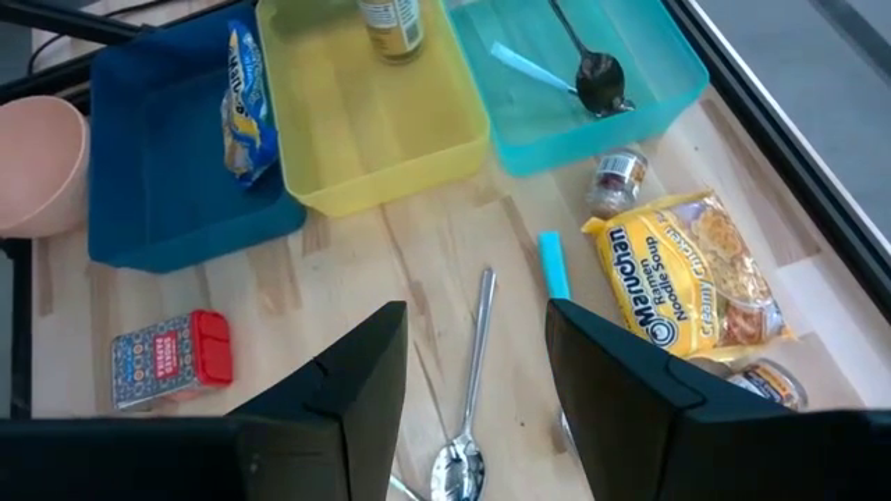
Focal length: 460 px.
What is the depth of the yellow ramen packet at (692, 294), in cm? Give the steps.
Physical size ≈ 12.9 cm
Edge pixels: (650, 205), (723, 359)
Apparent size = √((723 − 650)² + (359 − 205)²) = 170 px
Depth = focal length × physical size / apparent size = 460 × 12.9 / 170 = 34.9 cm
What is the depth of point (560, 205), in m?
0.423
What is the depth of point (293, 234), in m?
0.449
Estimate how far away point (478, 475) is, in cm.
34.0
